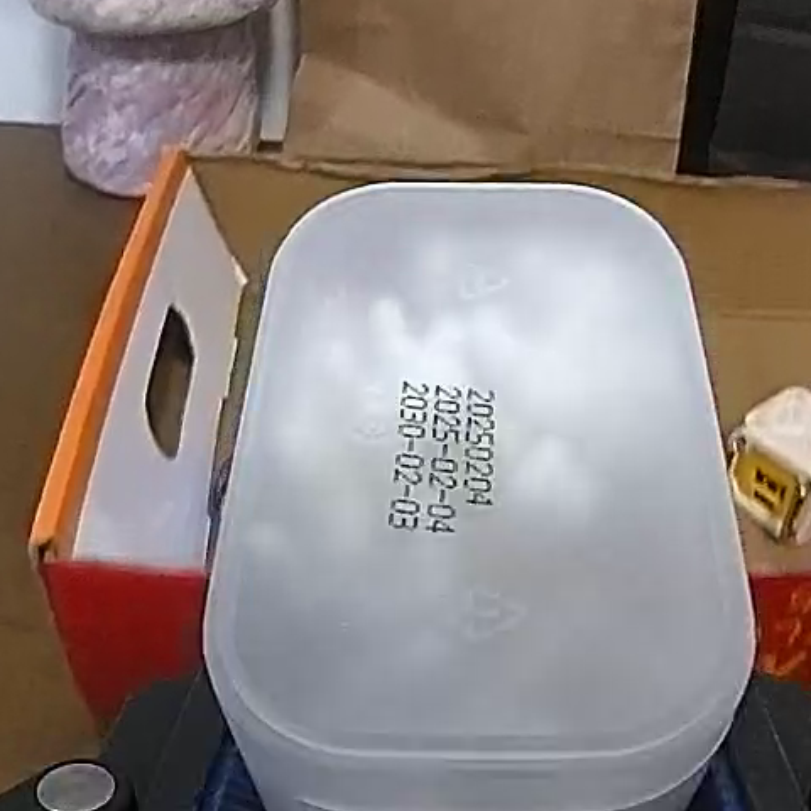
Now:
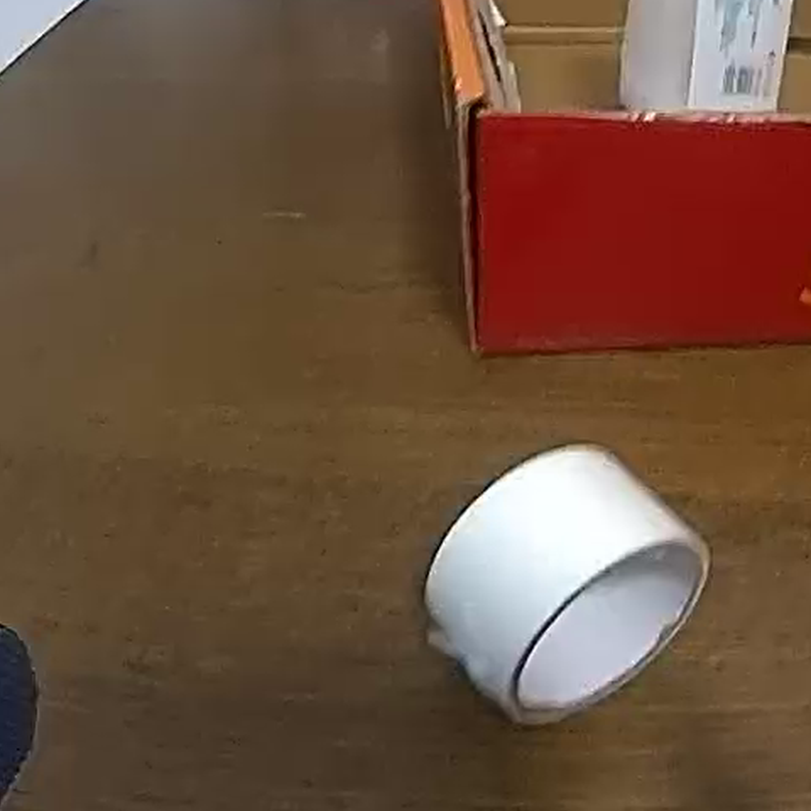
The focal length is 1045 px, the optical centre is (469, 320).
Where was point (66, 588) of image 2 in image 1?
out of view
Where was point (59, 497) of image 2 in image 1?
out of view
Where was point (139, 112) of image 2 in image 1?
out of view
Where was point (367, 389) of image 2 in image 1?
out of view
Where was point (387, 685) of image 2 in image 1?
out of view
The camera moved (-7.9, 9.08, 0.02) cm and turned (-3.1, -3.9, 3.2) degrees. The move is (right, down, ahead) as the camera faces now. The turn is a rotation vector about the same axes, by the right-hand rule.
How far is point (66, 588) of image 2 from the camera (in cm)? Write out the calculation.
In image 1: out of view, so can't triangulate
Estimated depth ≈ 20.2 cm
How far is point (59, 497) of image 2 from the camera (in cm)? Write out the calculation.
In image 1: out of view, so can't triangulate
Estimated depth ≈ 22.4 cm
